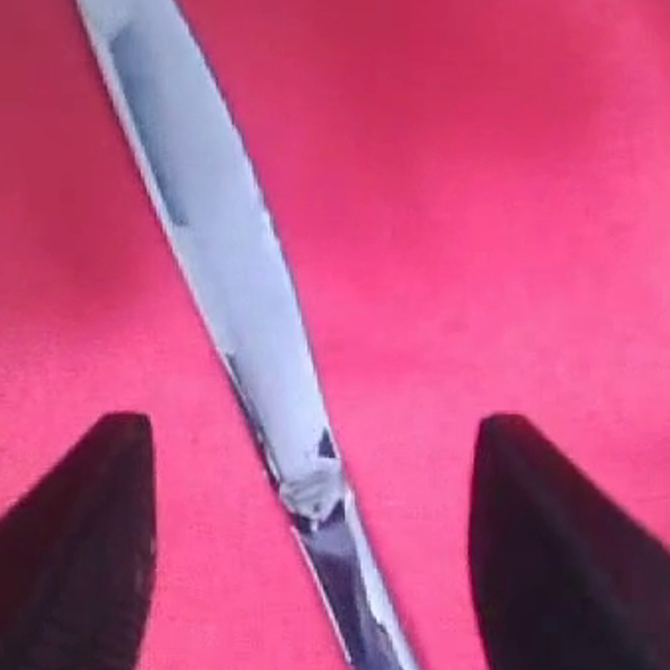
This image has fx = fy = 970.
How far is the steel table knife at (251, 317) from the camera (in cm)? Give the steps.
True span ≈ 1.4 cm
Opposite edges: (210, 335), (297, 299)
Apparent span = √((297 − 210)² + (335 − 299)²) = 94 px
Distance from the camera = focal length × true span / apparent span = 970 × 1.4 / 94 = 14.4 cm
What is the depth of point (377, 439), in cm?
15.1
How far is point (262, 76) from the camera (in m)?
0.16
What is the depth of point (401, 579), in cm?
14.8
